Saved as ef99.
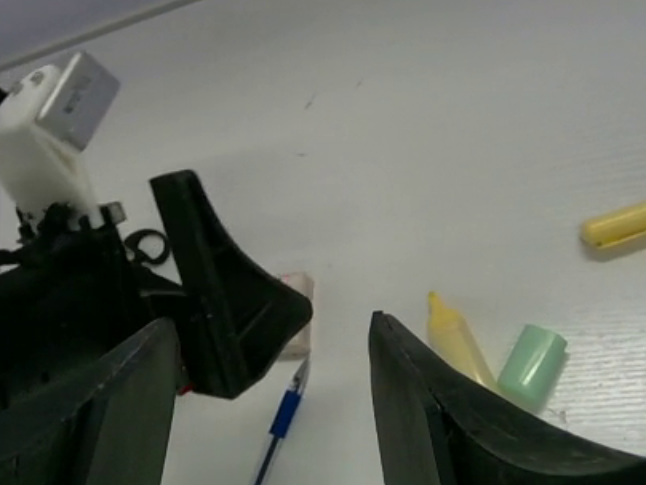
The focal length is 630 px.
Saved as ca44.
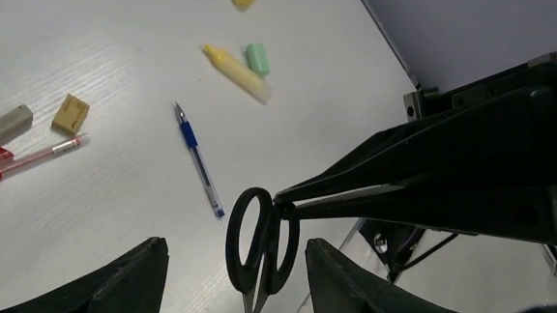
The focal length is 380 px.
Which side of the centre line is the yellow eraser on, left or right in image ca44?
left
